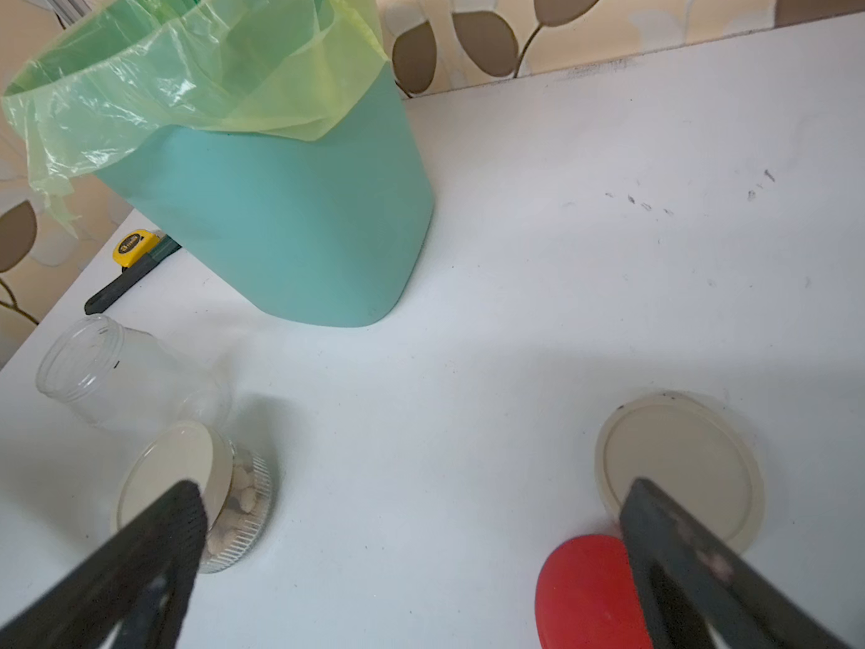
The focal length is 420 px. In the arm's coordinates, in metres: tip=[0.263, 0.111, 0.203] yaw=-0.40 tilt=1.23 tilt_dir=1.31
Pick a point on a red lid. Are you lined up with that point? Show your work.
Red lid: pixel (584, 593)
Spot straight below the gripper: (532, 601)
Error right in the picture ≈ 0.025 m
Error up in the picture ≈ 0.002 m
Picture right, in the arm's axes = (cos(yaw), sin(yaw)) = (cos(-0.40), sin(-0.40)) = (0.921, -0.389)
Picture up, in the arm's axes = (-sin(yaw), cos(yaw)) = (0.389, 0.921)
Move = error right × picture right + error up × picture up = 0.025 × (0.921, -0.389) + 0.002 × (0.389, 0.921) = (0.024, -0.008) m
Goal = tip + move = (0.263, 0.111) + (0.024, -0.008) = (0.287, 0.103) m
Length of the move = √(0.024² + (-0.008)²) = 0.025 m
Lined up (within 0.02 m)? 0.025 ≥ 0.02, so no
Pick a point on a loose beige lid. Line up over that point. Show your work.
Loose beige lid: pixel (681, 469)
Spot straight below the gripper: (532, 601)
Error right in the picture ≈ 0.089 m
Error up in the picture ≈ 0.054 m
Picture right, in the arm's axes = (cos(yaw), sin(yaw)) = (cos(-0.40), sin(-0.40)) = (0.921, -0.389)
Picture up, in the arm's axes = (-sin(yaw), cos(yaw)) = (0.389, 0.921)
Move = error right × picture right + error up × picture up = 0.089 × (0.921, -0.389) + 0.054 × (0.389, 0.921) = (0.103, 0.015) m
Goal = tip + move = (0.263, 0.111) + (0.103, 0.015) = (0.366, 0.126) m
Length of the move = √(0.103² + 0.015²) = 0.104 m
Already lined up (within 0.02 m)? 0.104 ≥ 0.02, so no
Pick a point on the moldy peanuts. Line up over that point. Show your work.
Moldy peanuts: pixel (241, 499)
Spot straight below the gripper: (532, 601)
Error right in the picture ≈ -0.191 m
Error up in the picture ≈ 0.059 m
Picture right, in the arm's axes = (cos(yaw), sin(yaw)) = (cos(-0.40), sin(-0.40)) = (0.921, -0.389)
Picture up, in the arm's axes = (-sin(yaw), cos(yaw)) = (0.389, 0.921)
Move = error right × picture right + error up × picture up = -0.191 × (0.921, -0.389) + 0.059 × (0.389, 0.921) = (-0.153, 0.129) m
Goal = tip + move = (0.263, 0.111) + (-0.153, 0.129) = (0.110, 0.240) m
Length of the move = √((-0.153)² + 0.129²) = 0.200 m
Already lined up (within 0.02 m)? 0.200 ≥ 0.02, so no
